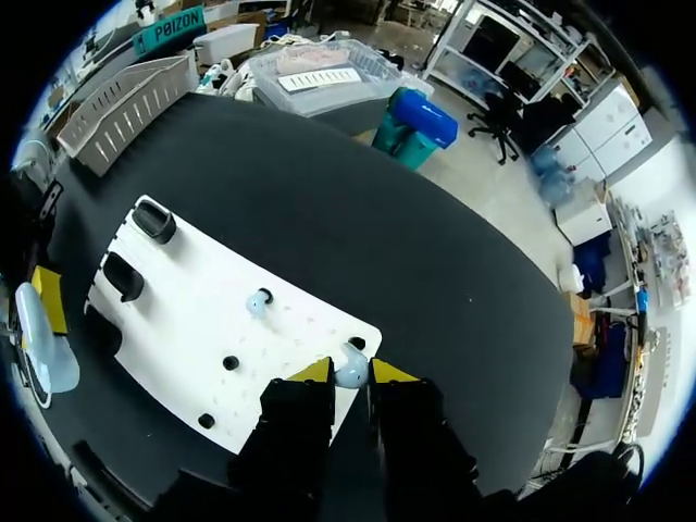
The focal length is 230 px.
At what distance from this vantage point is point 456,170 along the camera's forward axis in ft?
4.63

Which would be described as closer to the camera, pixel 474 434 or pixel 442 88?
pixel 474 434

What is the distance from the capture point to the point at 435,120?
2.831 feet

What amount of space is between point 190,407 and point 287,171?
0.25 m

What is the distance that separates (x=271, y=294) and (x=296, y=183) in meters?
0.12

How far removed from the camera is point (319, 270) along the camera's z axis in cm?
19.8

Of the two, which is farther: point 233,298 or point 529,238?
point 529,238

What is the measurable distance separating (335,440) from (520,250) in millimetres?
339

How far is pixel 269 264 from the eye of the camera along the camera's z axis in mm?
189

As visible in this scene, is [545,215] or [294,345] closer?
[294,345]

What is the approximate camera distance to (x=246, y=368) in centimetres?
15.5

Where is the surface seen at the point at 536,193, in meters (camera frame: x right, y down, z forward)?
(1.905, -0.830, 1.704)

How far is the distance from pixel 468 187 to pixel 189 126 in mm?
1617

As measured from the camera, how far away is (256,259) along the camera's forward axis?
18.7 centimetres

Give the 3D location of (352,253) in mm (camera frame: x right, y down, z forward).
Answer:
(0, -17, 209)

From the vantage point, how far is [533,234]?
4.830ft

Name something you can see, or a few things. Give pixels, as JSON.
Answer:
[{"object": "earbud", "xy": [350, 378]}]

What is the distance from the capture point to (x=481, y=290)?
9.21 inches
